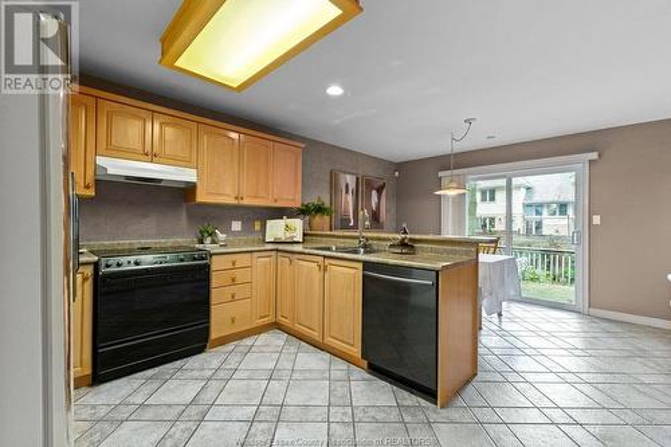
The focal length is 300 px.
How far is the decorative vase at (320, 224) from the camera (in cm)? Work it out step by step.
Opposite edges: (307, 223), (330, 223)
Physical span ≈ 29.1 cm
Apparent span = 330 - 307 = 23 px
Depth = focal length * physical span / apparent span = 300 * 29.1 / 23 = 379.6 cm
